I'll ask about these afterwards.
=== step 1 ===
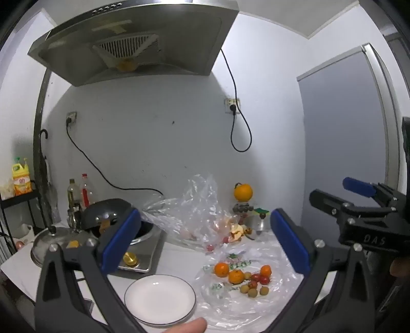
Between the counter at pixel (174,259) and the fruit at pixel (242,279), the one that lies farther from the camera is the counter.
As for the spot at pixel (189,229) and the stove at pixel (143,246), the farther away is the spot at pixel (189,229).
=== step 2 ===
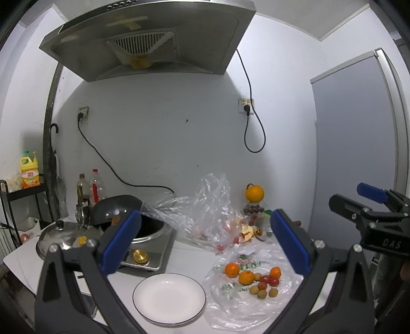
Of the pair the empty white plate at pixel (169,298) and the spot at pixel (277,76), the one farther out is the spot at pixel (277,76).
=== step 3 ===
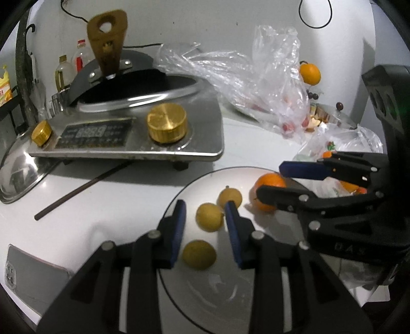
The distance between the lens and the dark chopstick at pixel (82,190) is 0.17 meters.
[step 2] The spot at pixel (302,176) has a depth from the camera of 0.90 meters.
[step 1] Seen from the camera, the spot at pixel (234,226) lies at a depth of 0.68 meters.
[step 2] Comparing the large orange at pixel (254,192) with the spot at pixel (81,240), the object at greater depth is the large orange at pixel (254,192).
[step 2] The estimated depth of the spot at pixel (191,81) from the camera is 0.79 meters.
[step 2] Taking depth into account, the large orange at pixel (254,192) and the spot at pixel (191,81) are 0.69 meters apart.
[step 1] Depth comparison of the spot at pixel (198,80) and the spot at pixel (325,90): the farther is the spot at pixel (198,80).
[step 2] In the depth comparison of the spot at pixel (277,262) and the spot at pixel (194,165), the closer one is the spot at pixel (277,262).
